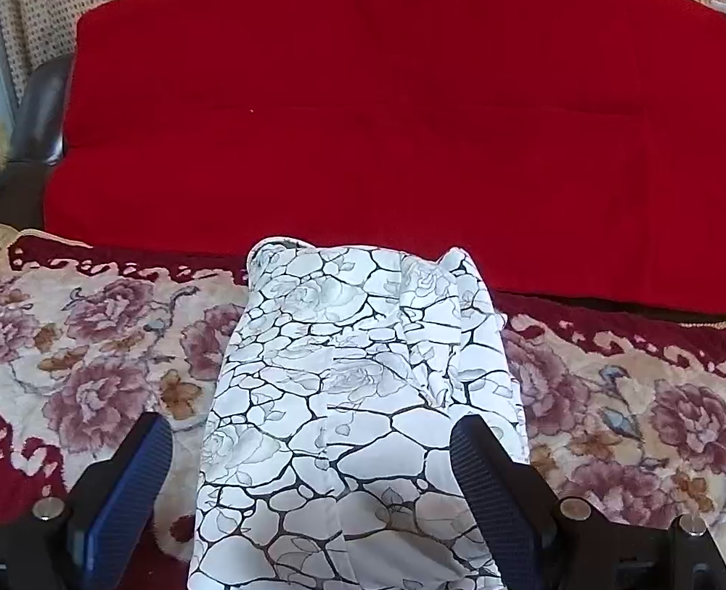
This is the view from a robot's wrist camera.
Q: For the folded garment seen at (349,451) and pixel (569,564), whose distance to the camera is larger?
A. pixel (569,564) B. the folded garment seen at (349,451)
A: B.
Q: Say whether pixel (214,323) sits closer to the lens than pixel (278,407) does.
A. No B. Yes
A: A.
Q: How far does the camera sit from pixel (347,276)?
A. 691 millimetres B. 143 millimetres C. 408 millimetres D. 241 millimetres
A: C.
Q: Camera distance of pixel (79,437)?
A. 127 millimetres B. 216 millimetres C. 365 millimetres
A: C.
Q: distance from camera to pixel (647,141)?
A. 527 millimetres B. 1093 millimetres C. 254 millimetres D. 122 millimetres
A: A.
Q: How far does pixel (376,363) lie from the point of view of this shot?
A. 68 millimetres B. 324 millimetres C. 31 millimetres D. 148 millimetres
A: B.
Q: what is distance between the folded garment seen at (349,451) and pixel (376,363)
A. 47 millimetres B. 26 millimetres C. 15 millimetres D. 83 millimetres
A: D.
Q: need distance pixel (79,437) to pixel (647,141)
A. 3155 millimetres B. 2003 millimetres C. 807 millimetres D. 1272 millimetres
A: C.
